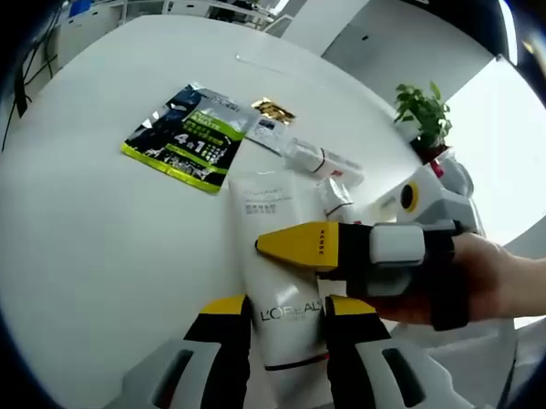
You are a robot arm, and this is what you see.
Query: Is pixel [406, 235] nearer the camera than pixel [219, 287] is? Answer yes or no.
Result: Yes.
Query: Is pixel [141, 116] nearer the camera than pixel [369, 90] is? Answer yes or no.
Result: Yes.
Query: Is pixel [268, 314] nearer the camera than pixel [201, 253] is? Answer yes or no.
Result: Yes.
Query: I want to know how far pixel [284, 168] is from the camera. Reply in plain English.
Result: The depth of pixel [284, 168] is 230 mm.
